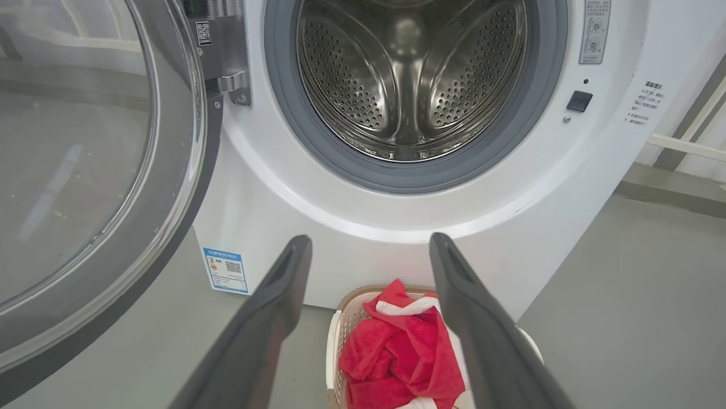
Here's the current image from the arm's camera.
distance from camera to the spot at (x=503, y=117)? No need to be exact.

36 cm

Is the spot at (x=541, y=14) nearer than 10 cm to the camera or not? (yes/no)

No

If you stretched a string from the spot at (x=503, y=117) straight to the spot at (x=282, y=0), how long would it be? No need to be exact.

28 cm

